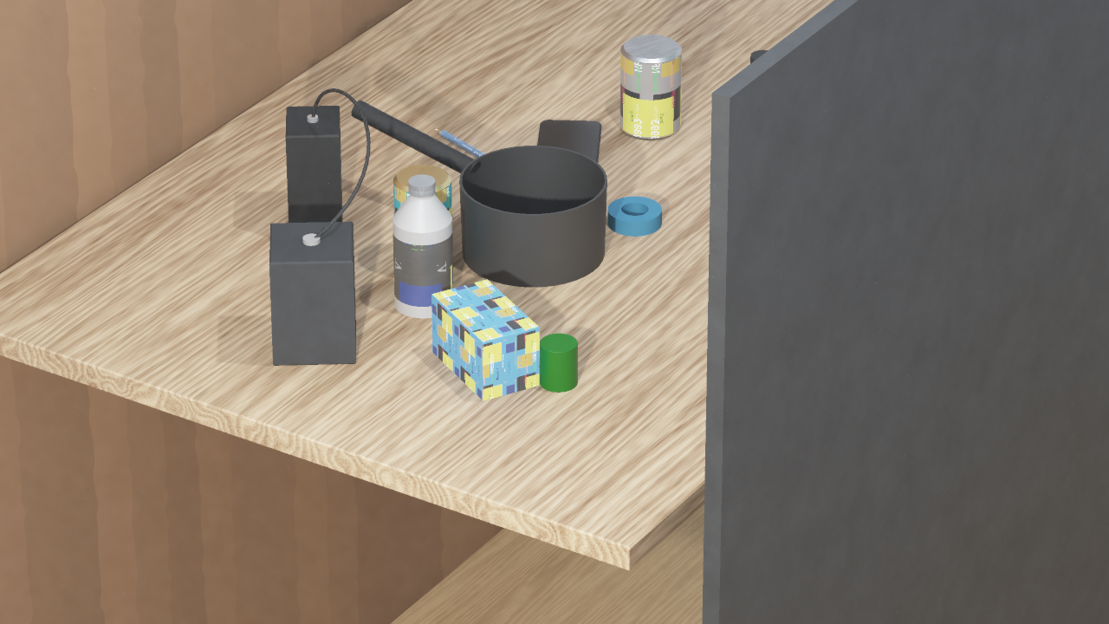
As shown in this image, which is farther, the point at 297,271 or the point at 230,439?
the point at 230,439

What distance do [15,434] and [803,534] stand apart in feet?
3.475

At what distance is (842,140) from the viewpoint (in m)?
4.511

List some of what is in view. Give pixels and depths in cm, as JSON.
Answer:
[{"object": "bottle", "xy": [421, 249], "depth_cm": 497.4}, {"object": "cylinder", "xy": [558, 362], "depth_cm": 485.8}]

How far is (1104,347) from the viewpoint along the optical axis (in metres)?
5.292

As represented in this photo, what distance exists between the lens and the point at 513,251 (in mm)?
5059

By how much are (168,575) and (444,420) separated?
90.3 cm

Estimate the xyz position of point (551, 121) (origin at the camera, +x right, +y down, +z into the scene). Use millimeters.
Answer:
(-4, -231, 5418)

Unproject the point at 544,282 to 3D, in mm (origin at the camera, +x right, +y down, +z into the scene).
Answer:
(-11, -33, 5078)

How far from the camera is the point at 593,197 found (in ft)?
16.931

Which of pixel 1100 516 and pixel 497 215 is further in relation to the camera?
pixel 1100 516

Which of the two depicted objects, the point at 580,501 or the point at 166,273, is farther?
the point at 166,273

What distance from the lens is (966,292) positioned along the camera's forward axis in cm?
489.0

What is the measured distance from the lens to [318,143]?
5.105m

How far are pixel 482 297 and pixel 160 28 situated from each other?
2.048 ft

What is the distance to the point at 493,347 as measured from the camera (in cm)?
483.4

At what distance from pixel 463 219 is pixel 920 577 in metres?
0.662

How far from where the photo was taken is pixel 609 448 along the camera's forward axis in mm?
4776
